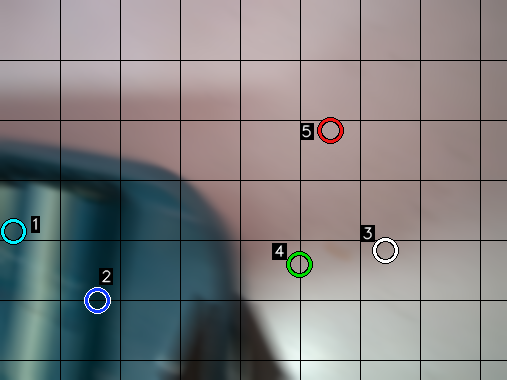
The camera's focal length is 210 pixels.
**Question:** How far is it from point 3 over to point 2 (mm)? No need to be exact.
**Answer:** Approximately 192 mm.

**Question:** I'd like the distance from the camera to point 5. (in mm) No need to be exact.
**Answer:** Depth: 147 mm.

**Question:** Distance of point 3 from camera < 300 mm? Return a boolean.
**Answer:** true

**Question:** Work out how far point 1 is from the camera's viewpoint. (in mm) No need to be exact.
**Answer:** The camera is 133 mm from point 1.

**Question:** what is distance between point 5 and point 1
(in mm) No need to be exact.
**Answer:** My estimate is 234 mm.

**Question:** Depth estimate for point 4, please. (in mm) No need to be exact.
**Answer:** Roughly 145 mm from the viewpoint.

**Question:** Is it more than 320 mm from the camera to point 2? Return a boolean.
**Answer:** false

